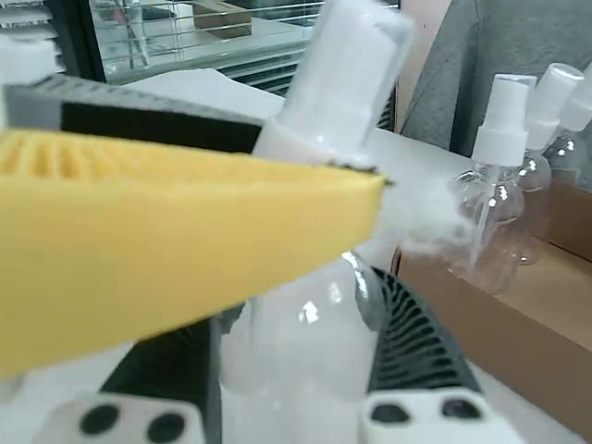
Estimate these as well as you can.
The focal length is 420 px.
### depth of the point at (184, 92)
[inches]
The depth is 23.6 inches.

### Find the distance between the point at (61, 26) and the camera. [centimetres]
Its depth is about 58.8 centimetres.

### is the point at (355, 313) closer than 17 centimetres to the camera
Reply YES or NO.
YES

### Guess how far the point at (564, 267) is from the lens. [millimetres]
It's 320 millimetres away.

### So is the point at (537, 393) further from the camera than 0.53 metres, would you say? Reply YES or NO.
NO

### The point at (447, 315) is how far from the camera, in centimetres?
Looks like 24.2 centimetres.

